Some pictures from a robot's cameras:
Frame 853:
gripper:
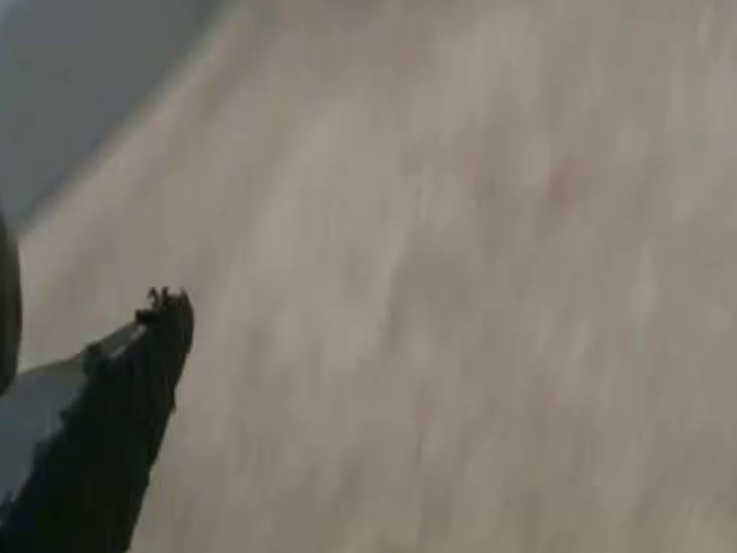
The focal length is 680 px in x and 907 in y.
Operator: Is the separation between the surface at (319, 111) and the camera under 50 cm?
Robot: No.
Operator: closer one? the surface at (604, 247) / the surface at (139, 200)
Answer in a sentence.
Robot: The surface at (604, 247) is closer.
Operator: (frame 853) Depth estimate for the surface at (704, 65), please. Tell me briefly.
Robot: Somewhere near 63.6 cm.
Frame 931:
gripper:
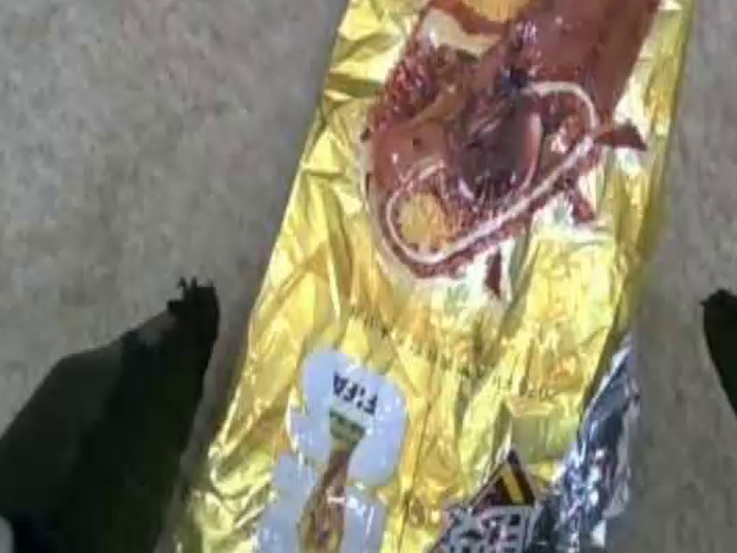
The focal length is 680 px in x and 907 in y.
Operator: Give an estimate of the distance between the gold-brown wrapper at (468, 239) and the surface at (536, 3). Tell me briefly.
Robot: Approximately 4.3 cm.
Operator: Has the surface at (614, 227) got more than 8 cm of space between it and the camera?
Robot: Yes.
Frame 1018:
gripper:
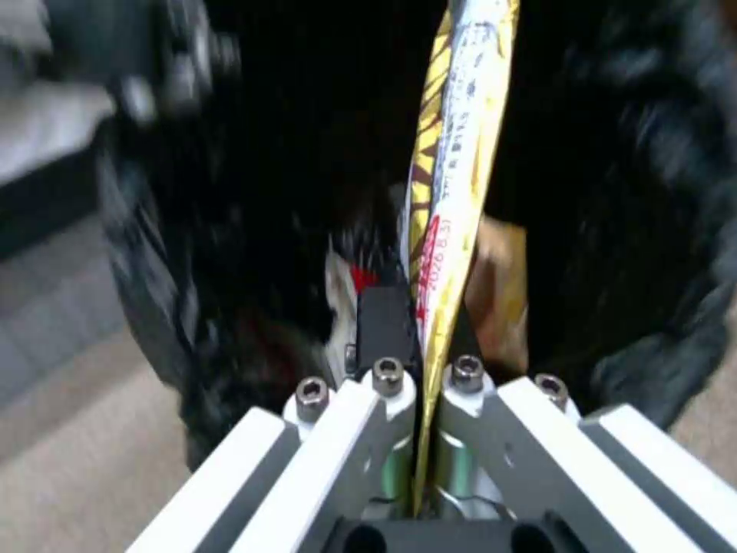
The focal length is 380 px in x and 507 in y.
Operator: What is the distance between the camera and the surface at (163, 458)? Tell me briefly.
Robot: 52.2 cm or so.
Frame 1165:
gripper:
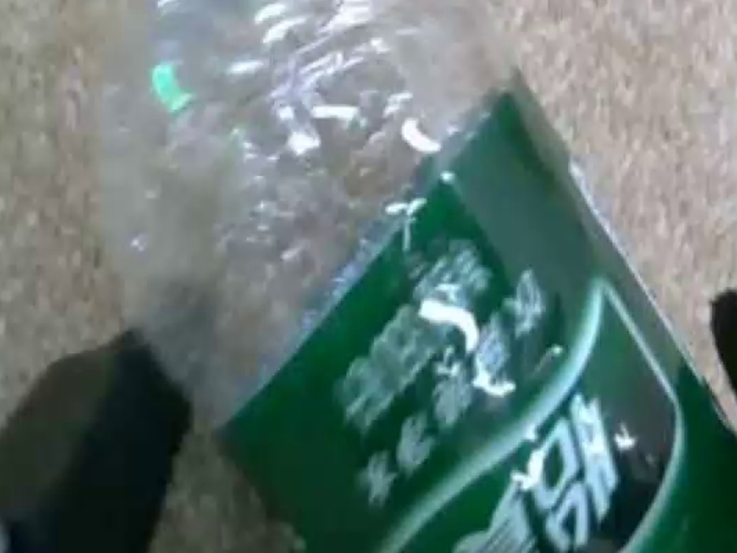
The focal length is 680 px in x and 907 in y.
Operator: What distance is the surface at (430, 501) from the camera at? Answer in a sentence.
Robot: The surface at (430, 501) sits about 9.4 cm away.
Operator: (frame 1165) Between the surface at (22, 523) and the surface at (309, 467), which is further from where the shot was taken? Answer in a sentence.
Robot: The more distant is the surface at (309, 467).
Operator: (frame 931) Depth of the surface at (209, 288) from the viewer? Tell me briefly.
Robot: Estimated at 12.8 cm.
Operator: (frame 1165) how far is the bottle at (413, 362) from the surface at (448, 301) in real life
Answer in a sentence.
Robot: It's about 0.8 cm.
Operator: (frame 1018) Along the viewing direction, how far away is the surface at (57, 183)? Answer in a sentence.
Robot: It's about 44.1 cm away.
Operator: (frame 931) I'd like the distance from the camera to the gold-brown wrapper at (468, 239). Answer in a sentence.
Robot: It's 12.3 cm away.
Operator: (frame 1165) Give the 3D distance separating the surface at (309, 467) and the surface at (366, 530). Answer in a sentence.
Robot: They're about 1.1 cm apart.
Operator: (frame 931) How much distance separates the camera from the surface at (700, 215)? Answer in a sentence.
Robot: The surface at (700, 215) sits about 13.4 cm away.
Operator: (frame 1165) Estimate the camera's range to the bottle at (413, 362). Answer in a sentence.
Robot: The bottle at (413, 362) sits about 9.4 cm away.
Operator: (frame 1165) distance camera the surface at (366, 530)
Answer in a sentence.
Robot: The surface at (366, 530) sits about 9.7 cm away.
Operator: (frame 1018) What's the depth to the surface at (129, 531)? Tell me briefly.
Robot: Roughly 47.0 cm from the viewpoint.
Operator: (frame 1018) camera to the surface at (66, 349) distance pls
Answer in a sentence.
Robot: It's 59.3 cm away.
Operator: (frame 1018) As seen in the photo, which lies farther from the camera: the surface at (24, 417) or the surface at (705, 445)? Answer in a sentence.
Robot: That's the surface at (24, 417).
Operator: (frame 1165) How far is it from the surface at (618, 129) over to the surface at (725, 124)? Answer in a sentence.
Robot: That's roughly 3.3 cm.
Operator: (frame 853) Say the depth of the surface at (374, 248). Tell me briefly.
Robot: Maybe 62.9 cm.
